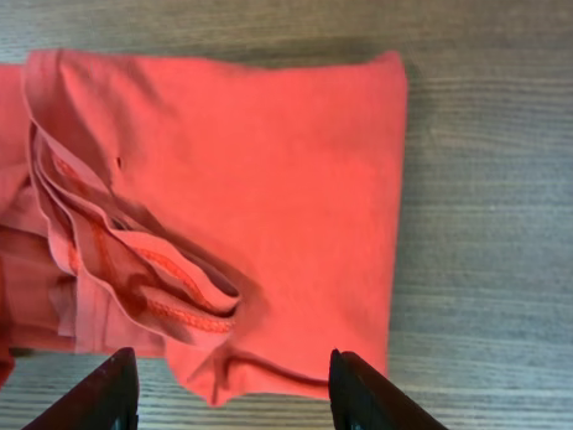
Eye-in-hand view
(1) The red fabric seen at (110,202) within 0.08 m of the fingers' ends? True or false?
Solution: false
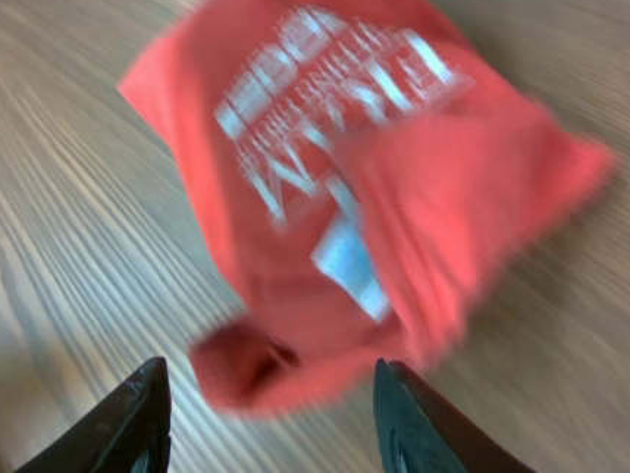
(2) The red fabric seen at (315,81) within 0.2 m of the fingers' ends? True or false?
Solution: true
